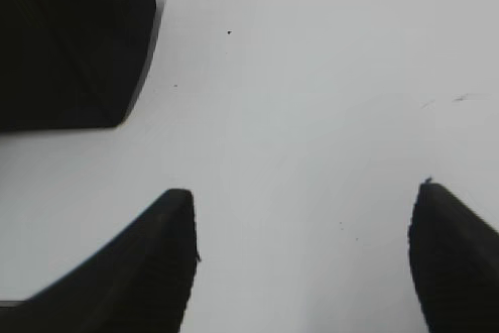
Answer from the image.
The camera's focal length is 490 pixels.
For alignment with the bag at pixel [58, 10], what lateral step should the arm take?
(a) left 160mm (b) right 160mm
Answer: a
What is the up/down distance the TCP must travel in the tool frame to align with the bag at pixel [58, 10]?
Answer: Up 3mm
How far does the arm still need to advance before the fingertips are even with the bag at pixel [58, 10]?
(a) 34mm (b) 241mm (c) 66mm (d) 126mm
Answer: b
